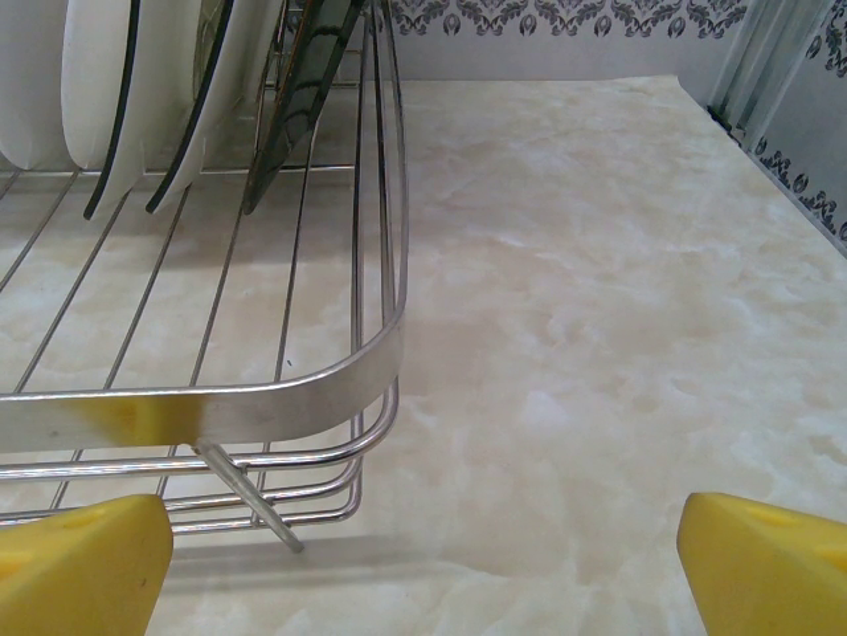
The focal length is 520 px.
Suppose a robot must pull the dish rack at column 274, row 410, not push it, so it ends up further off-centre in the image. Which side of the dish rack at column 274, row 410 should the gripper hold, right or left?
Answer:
left
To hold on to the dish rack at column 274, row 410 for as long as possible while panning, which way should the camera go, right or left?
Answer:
left
